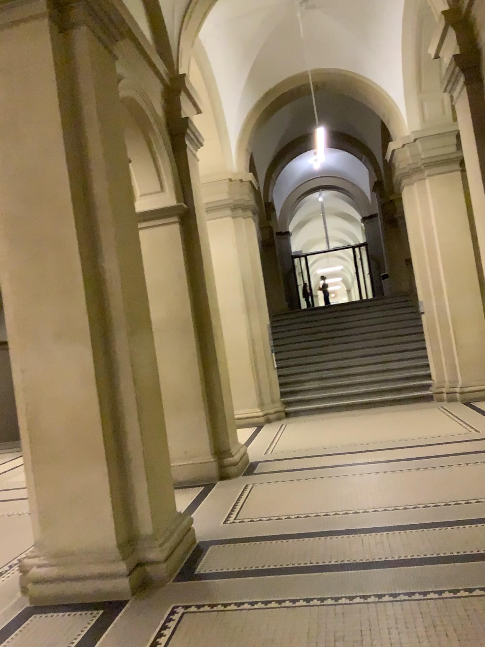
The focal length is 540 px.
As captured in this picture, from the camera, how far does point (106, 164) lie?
13.0 ft

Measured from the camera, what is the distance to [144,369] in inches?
152

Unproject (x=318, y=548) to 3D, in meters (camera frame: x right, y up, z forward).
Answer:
(0.53, -1.60, 3.71)

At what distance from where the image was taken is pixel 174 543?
3795 mm

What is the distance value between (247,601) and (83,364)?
1.80m

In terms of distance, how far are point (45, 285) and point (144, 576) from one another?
202 cm

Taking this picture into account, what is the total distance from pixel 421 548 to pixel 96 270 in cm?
287

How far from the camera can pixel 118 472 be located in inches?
147

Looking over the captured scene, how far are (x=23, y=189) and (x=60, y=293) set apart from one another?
788 mm

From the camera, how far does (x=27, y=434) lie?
3719 mm

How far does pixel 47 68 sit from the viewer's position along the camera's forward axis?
12.2 feet

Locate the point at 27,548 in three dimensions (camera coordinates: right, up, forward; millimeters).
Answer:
(-1525, -1656, 3848)

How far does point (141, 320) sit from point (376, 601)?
234 cm

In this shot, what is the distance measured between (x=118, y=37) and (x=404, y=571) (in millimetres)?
4456

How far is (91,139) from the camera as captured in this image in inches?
152

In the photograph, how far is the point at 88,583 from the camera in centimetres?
347

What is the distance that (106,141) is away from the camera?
13.1ft

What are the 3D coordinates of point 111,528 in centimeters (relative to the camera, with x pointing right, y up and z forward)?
(-86, -140, 357)
